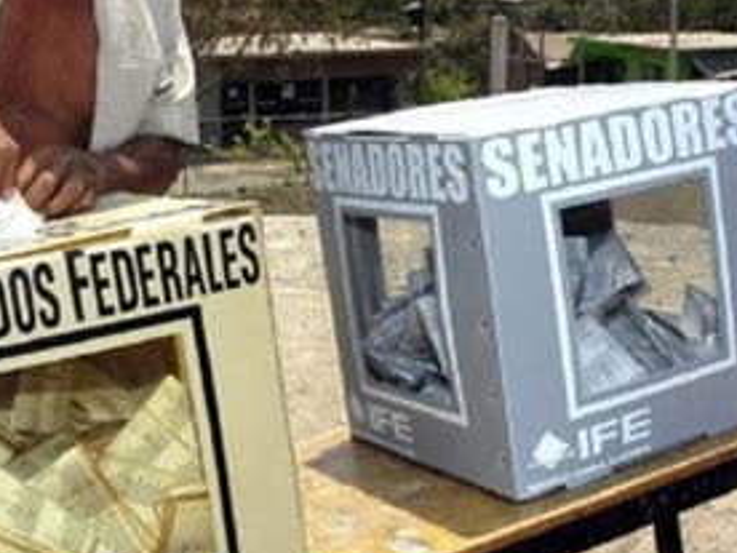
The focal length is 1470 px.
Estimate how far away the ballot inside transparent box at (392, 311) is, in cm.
184.7
